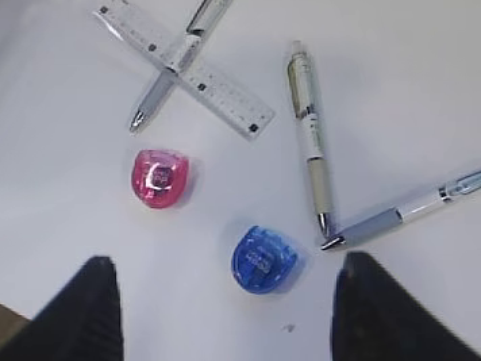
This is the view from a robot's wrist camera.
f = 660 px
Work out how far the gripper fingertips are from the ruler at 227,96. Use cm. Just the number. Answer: 37.5
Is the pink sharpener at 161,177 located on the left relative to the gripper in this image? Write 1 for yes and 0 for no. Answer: 1
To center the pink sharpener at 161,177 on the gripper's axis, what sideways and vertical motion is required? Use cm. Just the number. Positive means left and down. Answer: (3.8, 14.5)
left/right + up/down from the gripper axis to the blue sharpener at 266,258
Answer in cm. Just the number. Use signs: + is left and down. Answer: (-3.2, 17.9)
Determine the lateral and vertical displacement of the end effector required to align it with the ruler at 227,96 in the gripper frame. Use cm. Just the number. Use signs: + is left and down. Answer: (-1.0, 10.5)
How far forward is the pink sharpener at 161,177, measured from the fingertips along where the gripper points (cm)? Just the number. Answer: 30.8
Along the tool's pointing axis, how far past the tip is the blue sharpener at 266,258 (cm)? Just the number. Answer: 25.7
